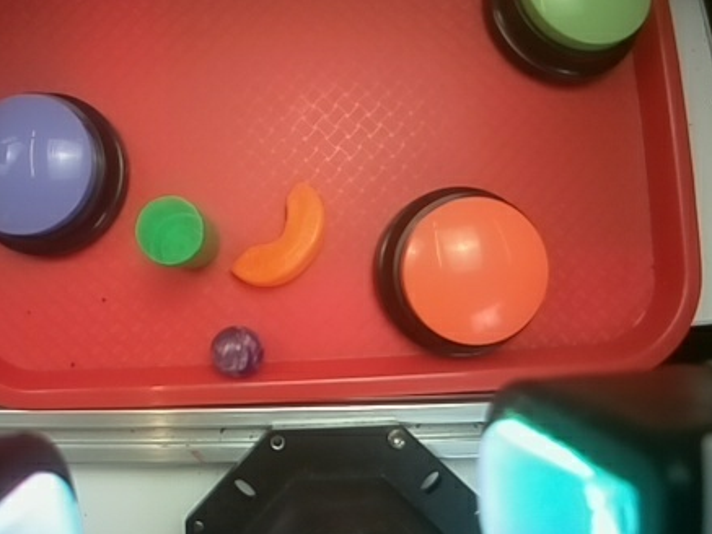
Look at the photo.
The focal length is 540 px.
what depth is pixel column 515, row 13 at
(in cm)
Depth: 29.2 cm.
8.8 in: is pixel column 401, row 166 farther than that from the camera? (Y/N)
Y
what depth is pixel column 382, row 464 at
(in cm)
The camera is 27.3 cm from pixel column 382, row 464.
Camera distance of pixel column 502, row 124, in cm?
Looks like 30.9 cm.
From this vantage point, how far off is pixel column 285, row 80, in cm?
29.4 cm.
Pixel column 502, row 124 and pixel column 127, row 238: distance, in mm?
They're about 216 mm apart.
